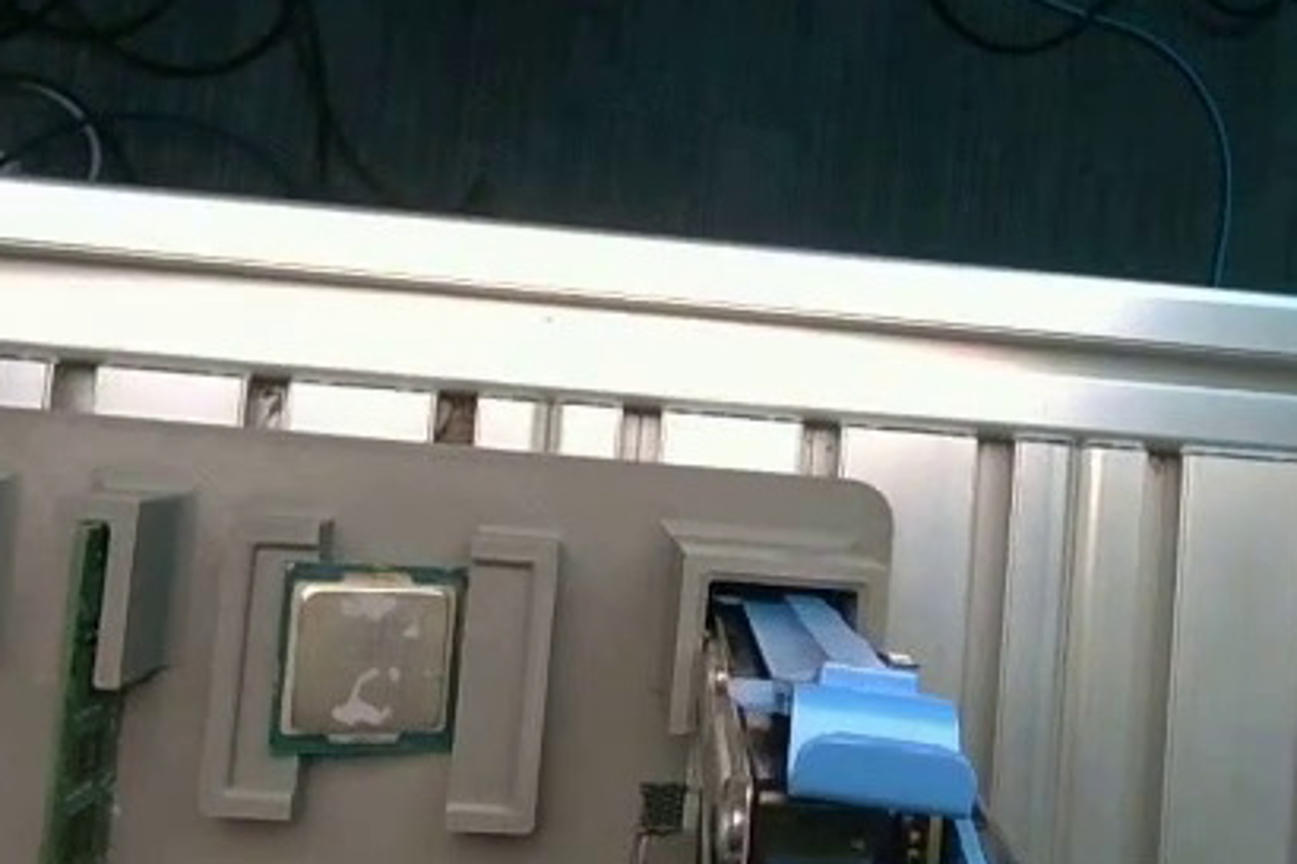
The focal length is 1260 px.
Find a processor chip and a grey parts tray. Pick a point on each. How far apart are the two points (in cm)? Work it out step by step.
Processor chip: at (365, 647), depth ≈ 24.9 cm
Grey parts tray: at (23, 545), depth ≈ 24.8 cm
Gap across the image ≈ 7.1 cm
Depth gap = 24.9 - 24.8 = 0.1 cm
Total distance = √(gap across the image² + depth gap²) = √(7.1² + 0.1²) = 7.1 cm
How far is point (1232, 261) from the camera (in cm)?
116.8
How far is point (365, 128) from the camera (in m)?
1.09
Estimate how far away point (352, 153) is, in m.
1.09
